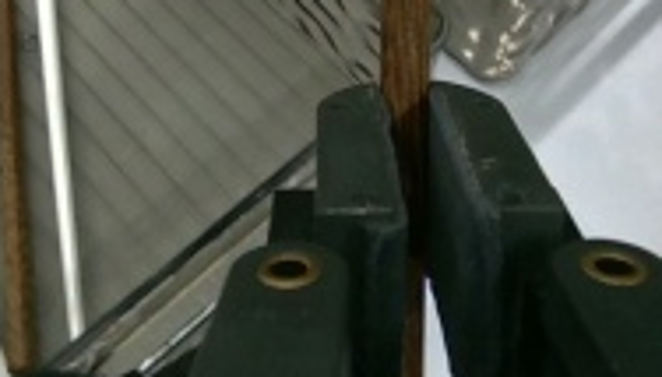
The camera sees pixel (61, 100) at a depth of 27 centimeters.
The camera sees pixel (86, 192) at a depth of 25 centimeters.
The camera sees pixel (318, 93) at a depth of 26 centimeters.
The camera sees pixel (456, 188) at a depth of 8 centimeters.
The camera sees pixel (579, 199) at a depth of 25 centimeters.
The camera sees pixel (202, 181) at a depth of 25 centimeters.
